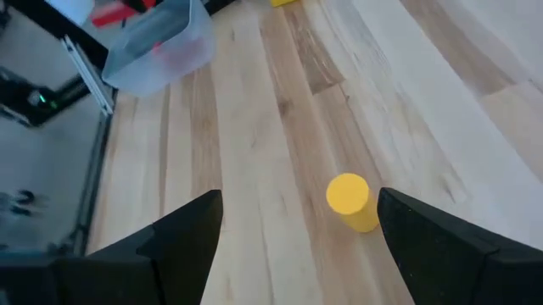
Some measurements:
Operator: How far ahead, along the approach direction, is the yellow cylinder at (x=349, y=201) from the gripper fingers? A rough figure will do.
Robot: 7 cm ahead.
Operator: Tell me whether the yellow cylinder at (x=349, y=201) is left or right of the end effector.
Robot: The answer is right.
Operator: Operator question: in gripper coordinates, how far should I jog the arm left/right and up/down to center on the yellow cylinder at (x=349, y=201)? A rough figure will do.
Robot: Shift 4 cm right and 4 cm down.
